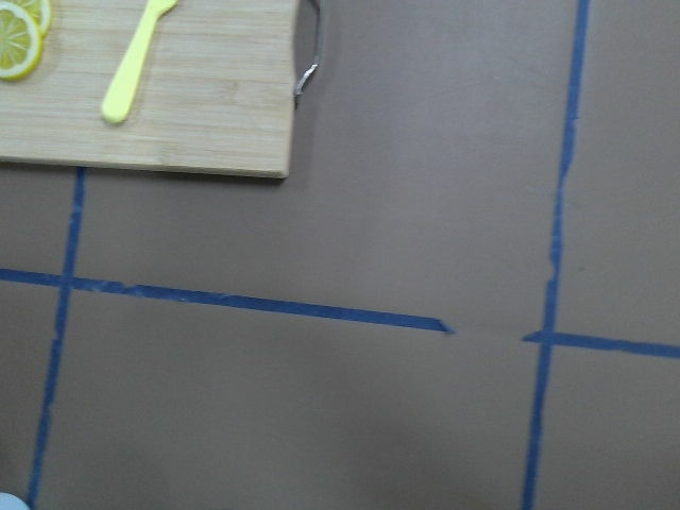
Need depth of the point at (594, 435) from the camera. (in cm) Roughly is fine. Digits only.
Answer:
39
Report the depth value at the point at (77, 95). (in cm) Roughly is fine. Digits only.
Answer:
40
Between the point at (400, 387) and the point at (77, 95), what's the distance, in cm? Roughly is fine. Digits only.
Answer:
35
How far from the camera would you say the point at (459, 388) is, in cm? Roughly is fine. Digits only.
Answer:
39
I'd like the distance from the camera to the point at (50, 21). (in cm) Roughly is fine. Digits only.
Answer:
41
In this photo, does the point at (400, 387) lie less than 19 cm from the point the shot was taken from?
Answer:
No
